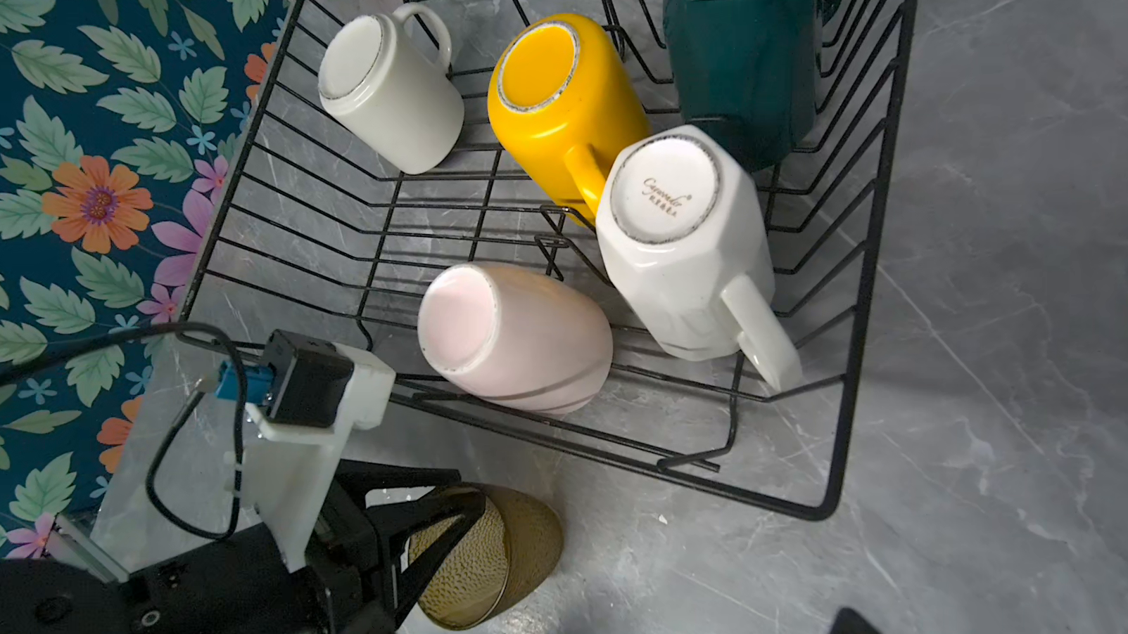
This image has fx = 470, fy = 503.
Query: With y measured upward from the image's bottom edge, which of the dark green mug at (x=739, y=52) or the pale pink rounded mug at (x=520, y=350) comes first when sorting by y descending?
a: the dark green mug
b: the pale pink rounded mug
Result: a
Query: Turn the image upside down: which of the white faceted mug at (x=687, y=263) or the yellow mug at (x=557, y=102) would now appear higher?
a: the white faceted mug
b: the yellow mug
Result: a
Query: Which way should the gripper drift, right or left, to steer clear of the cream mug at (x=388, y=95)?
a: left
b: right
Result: b
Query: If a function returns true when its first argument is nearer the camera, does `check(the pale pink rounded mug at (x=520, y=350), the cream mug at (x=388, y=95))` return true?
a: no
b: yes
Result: b
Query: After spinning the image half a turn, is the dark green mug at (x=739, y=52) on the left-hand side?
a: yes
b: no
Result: a
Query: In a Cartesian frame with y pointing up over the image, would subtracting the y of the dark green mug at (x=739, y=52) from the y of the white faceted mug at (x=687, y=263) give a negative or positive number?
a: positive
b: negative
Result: b
